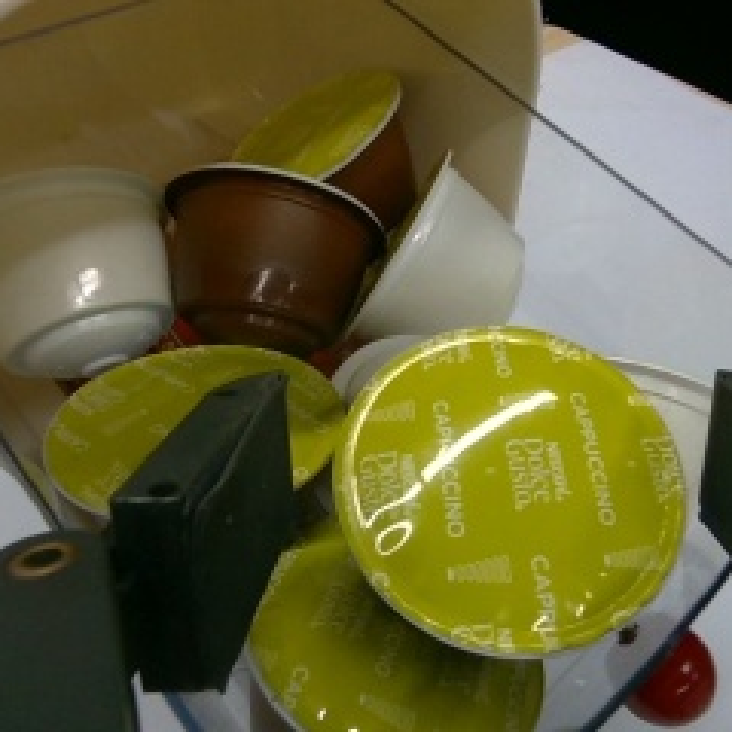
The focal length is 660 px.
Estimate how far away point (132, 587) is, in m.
0.065
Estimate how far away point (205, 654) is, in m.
0.068
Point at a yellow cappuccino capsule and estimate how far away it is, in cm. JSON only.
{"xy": [510, 501], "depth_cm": 8.7}
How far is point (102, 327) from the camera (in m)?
0.134
